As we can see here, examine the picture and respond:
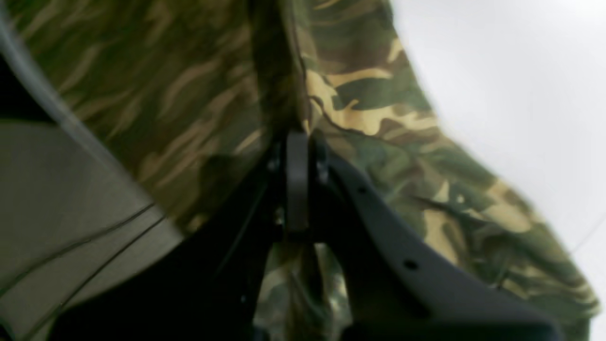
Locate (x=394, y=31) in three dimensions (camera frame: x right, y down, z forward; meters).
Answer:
(0.070, -0.108, 0.200)

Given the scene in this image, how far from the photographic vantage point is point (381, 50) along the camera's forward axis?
0.639 ft

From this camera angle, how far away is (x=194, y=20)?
21.1 centimetres

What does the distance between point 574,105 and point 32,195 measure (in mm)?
1204

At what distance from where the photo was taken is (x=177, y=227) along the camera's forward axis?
0.228 m

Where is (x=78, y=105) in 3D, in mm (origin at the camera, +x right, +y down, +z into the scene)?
(-195, -56, 223)

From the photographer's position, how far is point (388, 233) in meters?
0.064

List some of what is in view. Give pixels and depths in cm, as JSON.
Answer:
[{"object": "t-shirt", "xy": [379, 119], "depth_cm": 19.5}]

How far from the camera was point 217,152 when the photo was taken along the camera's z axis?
0.222 metres

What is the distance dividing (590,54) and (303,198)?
0.883ft

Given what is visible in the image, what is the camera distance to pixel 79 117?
22.4cm

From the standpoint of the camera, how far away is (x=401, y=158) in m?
0.195

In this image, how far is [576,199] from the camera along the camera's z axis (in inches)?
8.37

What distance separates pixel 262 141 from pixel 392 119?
104mm

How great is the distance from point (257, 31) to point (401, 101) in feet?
0.415
